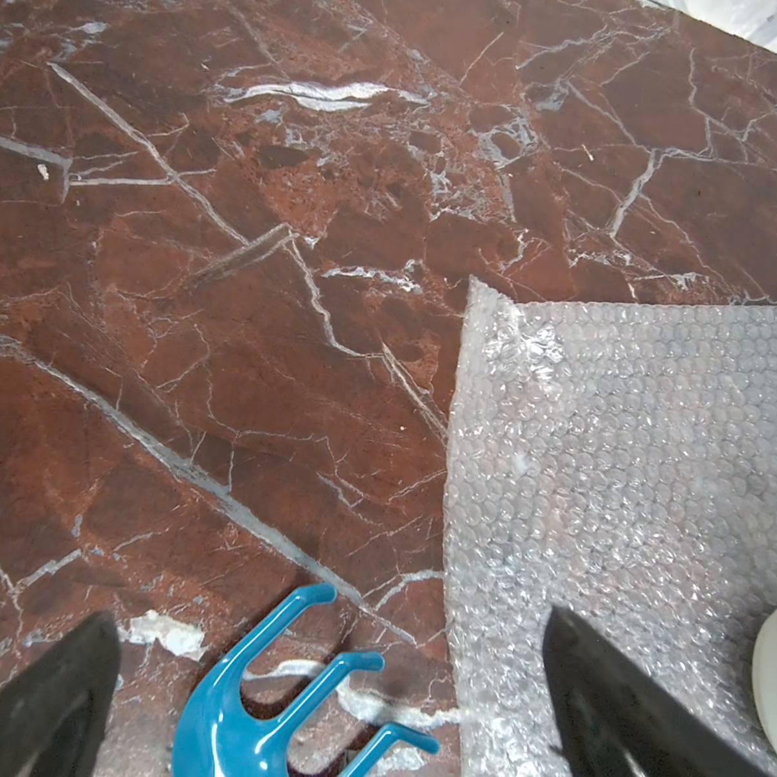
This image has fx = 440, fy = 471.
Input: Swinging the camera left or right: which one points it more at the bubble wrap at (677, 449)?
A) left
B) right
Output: B) right
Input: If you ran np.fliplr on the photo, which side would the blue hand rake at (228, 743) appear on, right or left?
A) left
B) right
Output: B) right
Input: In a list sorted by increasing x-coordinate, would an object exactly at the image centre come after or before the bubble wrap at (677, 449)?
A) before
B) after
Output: A) before
